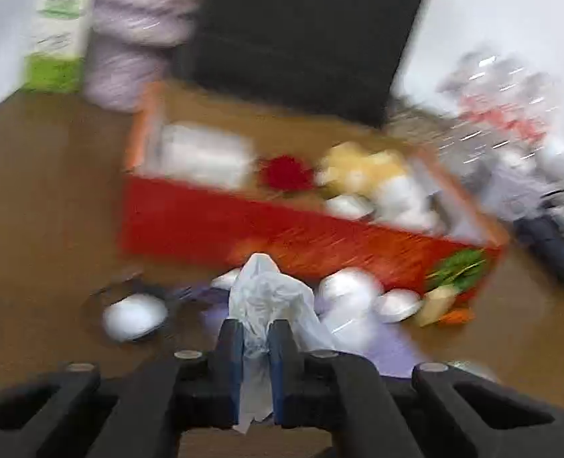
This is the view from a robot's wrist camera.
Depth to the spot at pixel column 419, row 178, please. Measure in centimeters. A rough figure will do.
Estimated at 58 cm.
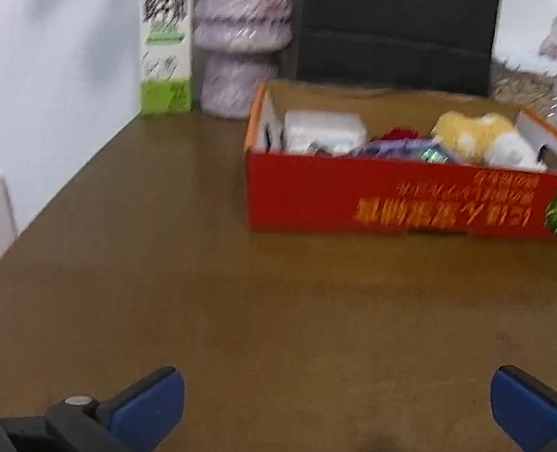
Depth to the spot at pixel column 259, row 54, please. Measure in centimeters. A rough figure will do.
Estimated at 62 cm.
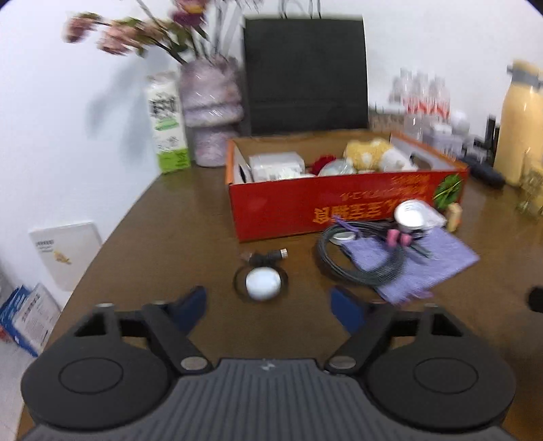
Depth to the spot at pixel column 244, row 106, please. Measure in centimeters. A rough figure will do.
Estimated at 50 cm.
